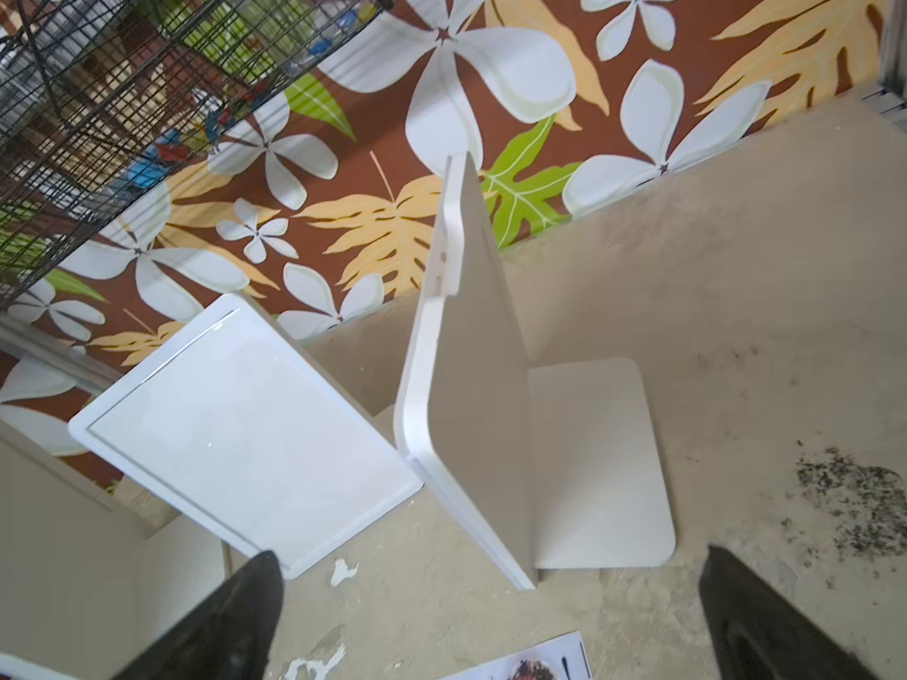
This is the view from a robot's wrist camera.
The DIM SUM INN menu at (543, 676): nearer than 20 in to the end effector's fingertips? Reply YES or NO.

YES.

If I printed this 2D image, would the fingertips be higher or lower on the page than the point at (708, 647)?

Higher.

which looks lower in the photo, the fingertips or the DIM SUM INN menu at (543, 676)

The DIM SUM INN menu at (543, 676).

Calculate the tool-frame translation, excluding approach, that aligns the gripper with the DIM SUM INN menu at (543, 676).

Right 1.3 in and down 8.2 in.

